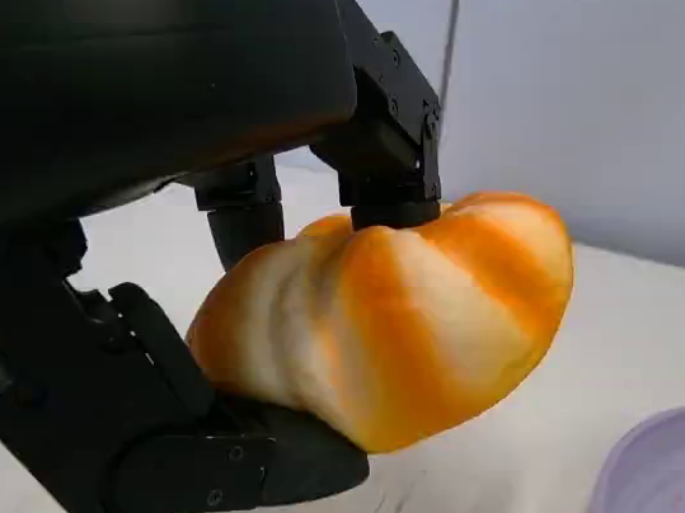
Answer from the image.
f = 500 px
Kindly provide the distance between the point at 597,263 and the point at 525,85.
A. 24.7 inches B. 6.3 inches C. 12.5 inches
B
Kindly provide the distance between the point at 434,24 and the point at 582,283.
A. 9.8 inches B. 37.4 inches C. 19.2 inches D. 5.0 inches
A
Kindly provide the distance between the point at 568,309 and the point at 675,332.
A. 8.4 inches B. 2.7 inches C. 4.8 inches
B
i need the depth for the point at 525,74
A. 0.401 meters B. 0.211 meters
A
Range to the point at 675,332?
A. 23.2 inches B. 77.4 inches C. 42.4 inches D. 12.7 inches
D
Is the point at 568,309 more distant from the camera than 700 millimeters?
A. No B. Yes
A
